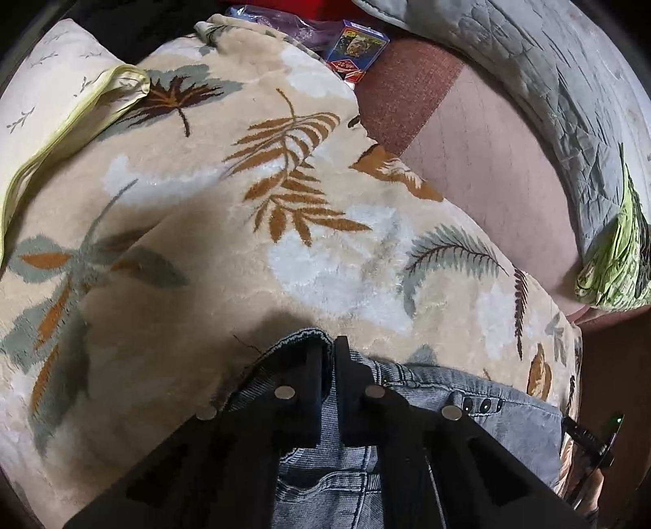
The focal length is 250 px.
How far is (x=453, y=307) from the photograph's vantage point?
0.674 ft

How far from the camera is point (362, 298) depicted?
166 mm

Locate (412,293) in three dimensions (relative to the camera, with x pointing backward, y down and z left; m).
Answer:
(-0.187, 0.011, -0.069)

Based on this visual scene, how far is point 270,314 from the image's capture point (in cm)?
13.6

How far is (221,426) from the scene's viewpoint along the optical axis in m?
0.061

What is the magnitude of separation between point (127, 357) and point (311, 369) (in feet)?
0.293

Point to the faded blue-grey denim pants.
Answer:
(501, 419)

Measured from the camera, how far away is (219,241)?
0.124 meters

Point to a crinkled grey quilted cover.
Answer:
(570, 98)

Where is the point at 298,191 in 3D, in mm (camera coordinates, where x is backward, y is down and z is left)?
(-178, -65, 19)

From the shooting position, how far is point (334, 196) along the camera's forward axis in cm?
19.2

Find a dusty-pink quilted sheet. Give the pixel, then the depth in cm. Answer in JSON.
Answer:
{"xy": [488, 175], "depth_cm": 26.8}

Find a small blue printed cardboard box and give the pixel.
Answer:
(358,51)

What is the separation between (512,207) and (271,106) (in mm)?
352

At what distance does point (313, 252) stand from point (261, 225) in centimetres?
3.8

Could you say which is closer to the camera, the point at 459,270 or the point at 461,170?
the point at 459,270

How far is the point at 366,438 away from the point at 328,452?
0.236ft

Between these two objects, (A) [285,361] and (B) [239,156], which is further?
(B) [239,156]

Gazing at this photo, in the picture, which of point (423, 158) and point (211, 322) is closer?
point (211, 322)

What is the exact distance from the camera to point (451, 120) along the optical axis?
9.21 inches

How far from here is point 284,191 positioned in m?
0.171
